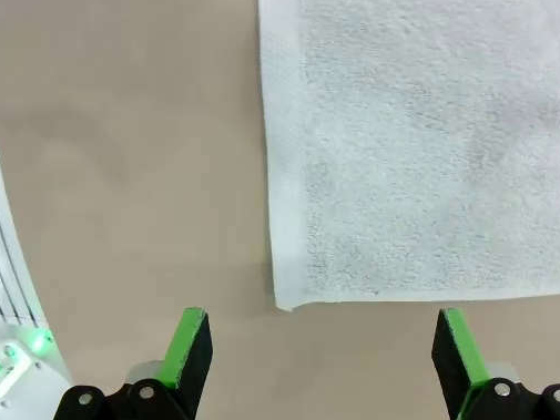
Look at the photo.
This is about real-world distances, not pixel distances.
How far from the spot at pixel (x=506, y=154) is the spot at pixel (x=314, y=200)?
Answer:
~97 millimeters
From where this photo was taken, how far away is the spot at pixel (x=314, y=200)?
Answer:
~188 millimeters
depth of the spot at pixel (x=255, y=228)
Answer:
~197 millimeters
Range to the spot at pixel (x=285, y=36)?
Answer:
~160 millimeters
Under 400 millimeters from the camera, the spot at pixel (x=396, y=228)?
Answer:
yes
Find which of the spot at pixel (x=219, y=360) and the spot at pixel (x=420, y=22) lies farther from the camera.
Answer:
the spot at pixel (x=219, y=360)
